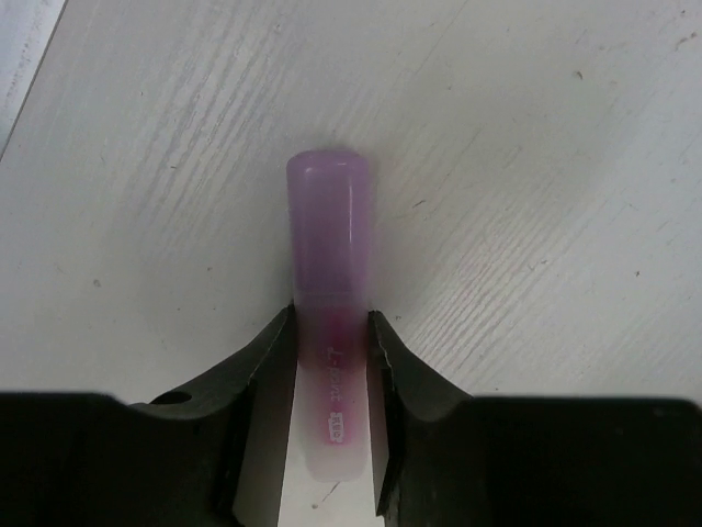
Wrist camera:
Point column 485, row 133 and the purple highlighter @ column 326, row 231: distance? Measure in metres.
0.058 metres

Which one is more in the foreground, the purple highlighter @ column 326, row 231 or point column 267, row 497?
point column 267, row 497

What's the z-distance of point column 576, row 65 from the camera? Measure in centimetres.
12.8 centimetres

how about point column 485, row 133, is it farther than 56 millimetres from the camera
yes

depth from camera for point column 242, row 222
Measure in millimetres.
138 millimetres

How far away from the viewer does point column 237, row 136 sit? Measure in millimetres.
130 millimetres

